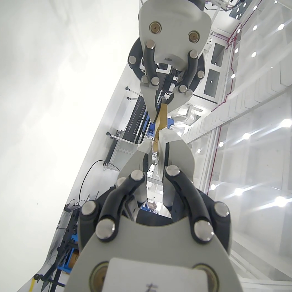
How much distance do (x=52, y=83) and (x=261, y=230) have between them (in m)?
3.404

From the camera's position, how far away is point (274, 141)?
2.447 m

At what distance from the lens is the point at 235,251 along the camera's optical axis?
99.61 inches

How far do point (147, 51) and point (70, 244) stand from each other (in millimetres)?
2859

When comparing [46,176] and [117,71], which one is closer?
[46,176]

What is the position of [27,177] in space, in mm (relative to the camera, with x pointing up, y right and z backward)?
(-64, -241, -262)

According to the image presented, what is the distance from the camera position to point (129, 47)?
507 millimetres

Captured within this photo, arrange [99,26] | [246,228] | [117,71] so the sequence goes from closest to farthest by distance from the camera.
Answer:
[99,26], [117,71], [246,228]

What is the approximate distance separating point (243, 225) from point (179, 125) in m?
4.693

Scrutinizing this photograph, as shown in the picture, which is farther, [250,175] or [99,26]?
[250,175]

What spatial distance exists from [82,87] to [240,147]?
3942mm

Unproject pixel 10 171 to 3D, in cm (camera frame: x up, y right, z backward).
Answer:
(-4.6, -23.6, -21.9)

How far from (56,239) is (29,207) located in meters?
2.489

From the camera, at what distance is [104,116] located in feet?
7.800

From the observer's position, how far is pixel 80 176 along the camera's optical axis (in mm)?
2300

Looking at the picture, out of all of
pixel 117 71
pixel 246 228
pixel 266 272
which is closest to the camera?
pixel 117 71

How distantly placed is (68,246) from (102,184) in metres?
1.896

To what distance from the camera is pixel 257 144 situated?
2808mm

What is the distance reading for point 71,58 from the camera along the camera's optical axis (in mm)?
261

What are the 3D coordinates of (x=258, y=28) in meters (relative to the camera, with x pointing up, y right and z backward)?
(3.754, 3.617, -3.566)

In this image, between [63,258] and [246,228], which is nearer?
[63,258]

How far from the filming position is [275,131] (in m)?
2.470

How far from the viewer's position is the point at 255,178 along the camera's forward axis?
265.4 cm
